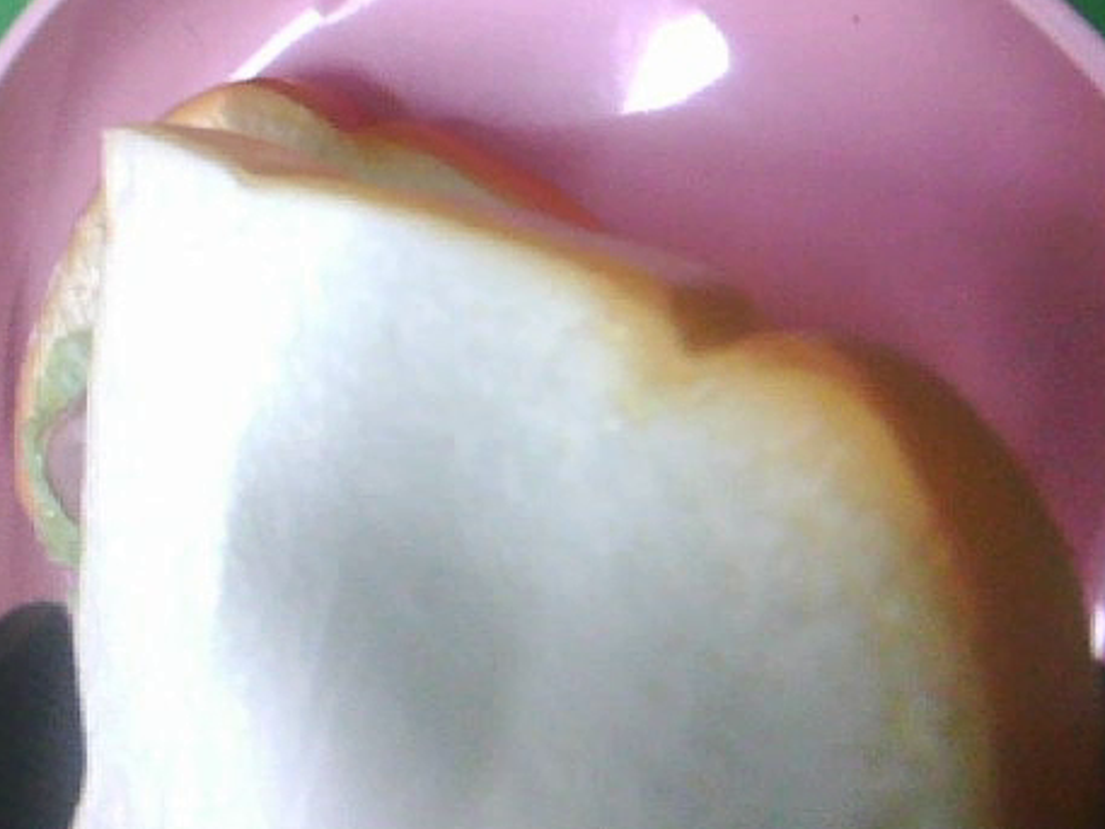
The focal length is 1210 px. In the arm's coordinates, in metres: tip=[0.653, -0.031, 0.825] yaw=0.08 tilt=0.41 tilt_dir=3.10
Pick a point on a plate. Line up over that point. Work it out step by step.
Plate: at (789, 76)
Where the gripper would land: (639, 422)
Error right in the picture ≈ 0.017 m
Error up in the picture ≈ 0.052 m
Picture right, in the arm's axes = (cos(yaw), sin(yaw)) = (cos(0.08), sin(0.08)) = (0.997, 0.080)
Picture up, in the arm's axes = (-sin(yaw), cos(yaw)) = (-0.080, 0.997)
Move = error right · picture right + error up · picture up = 0.017 · (0.997, 0.080) + 0.052 · (-0.080, 0.997) = (0.013, 0.053) m
Goal = tip + move = (0.653, -0.031) + (0.013, 0.053) = (0.666, 0.022) m
Length of the move = √(0.013² + 0.053²) = 0.055 m
Lined up before moving (within 0.02 m)? 0.055 ≥ 0.02, so no
